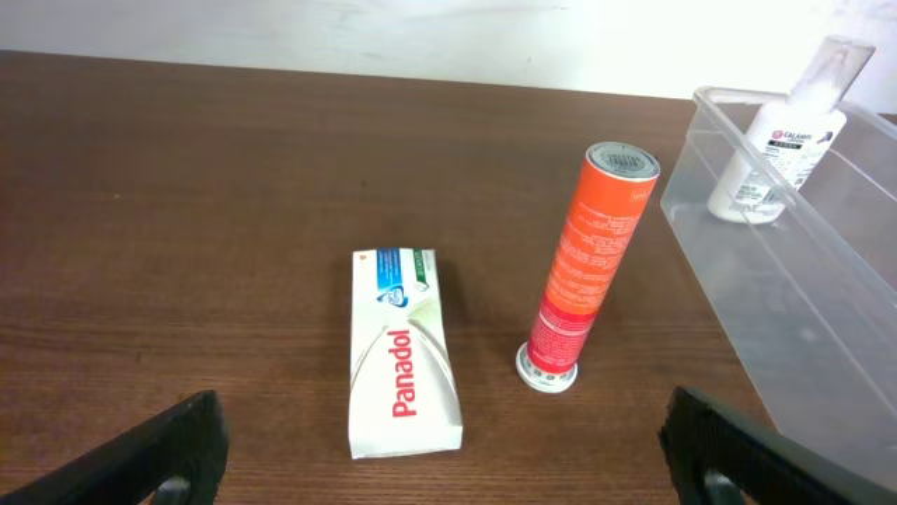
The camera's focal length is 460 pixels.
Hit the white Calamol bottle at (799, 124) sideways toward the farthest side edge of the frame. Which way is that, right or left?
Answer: left
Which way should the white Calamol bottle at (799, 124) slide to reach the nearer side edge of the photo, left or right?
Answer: right
